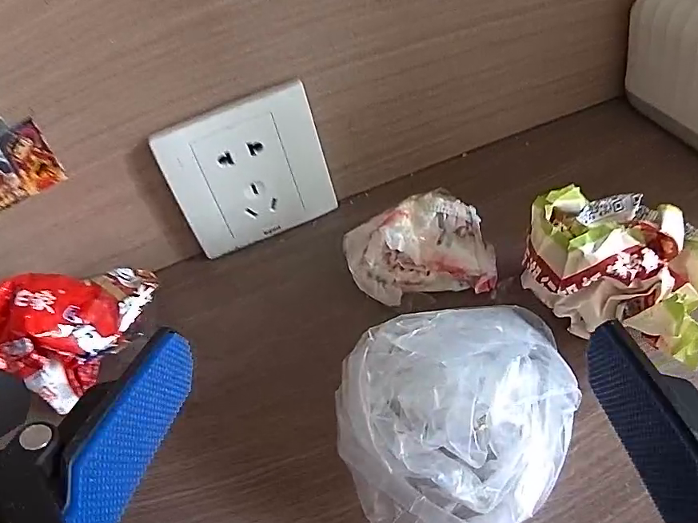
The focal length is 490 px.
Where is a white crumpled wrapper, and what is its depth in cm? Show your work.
Position in the image: (423, 243)
Endpoints: (346, 260), (483, 237)
Span in pixels = sqrt((483 - 346)^2 + (260 - 237)^2) = 139 px
Actual span: about 6.3 cm
Depth = focal length * actual span / span in pixels = 490 * 6.3 / 139 = 22.2 cm
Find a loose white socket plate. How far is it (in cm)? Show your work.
Position in the image: (242, 168)
Endpoints: (176, 200), (320, 144)
Span in pixels = sqrt((320 - 176)^2 + (200 - 144)^2) = 155 px
Actual span: about 8.5 cm
Depth = focal length * actual span / span in pixels = 490 * 8.5 / 155 = 26.9 cm
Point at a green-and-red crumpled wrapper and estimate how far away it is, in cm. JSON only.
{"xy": [622, 263], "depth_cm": 15.8}
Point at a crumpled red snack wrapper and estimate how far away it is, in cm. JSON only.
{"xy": [59, 323], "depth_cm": 18.8}
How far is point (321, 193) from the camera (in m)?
0.28
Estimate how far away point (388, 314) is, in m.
0.23
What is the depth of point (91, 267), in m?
0.26
